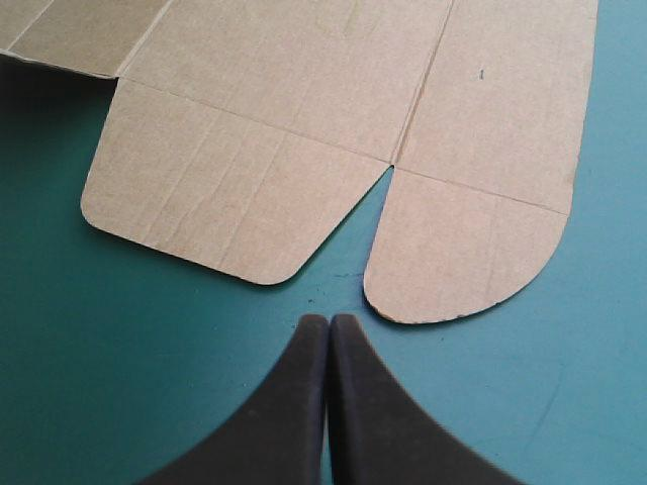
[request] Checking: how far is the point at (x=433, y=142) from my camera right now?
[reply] ~11 inches
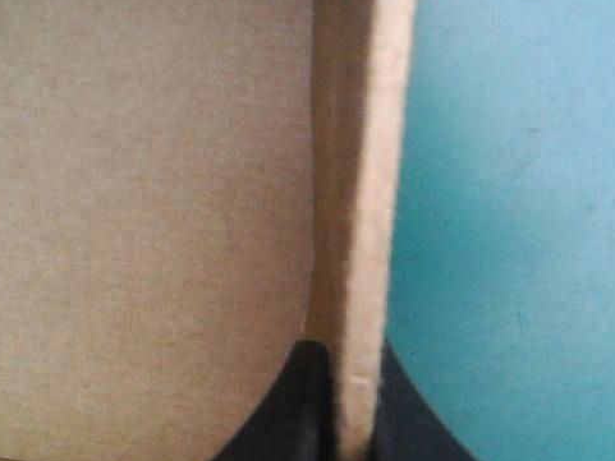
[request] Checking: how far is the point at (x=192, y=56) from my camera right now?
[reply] ~7 inches
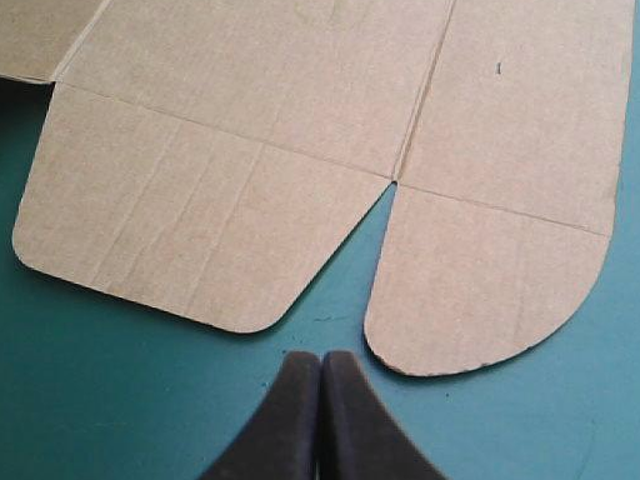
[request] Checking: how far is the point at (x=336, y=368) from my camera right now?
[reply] ~4 inches
